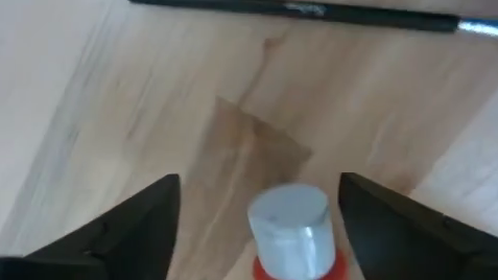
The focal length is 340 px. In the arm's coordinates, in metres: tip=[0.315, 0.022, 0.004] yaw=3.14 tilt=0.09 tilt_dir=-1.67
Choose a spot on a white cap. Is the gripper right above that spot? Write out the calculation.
White cap: pixel (294, 246)
Where the gripper would land: (261, 171)
Error right in the image: about 0.008 m
Error up in the image: about -0.014 m
Image right, in the arm's axes = (cos(yaw), sin(yaw)) = (cos(3.14), sin(3.14)) = (-1.000, 0.002)
Image up, in the arm's axes = (-sin(yaw), cos(yaw)) = (-0.002, -1.000)
Move = error right * image right + error up * image up = 0.008 * (-1.000, 0.002) + (-0.014) * (-0.002, -1.000) = (-0.008, 0.014) m
Goal = tip + move = (0.315, 0.022) + (-0.008, 0.014) = (0.307, 0.036) m
Length of the move = sqrt((-0.008)^2 + 0.014^2) = 0.016 m
Lined up (within 0.02 m)? 0.016 < 0.02, so yes
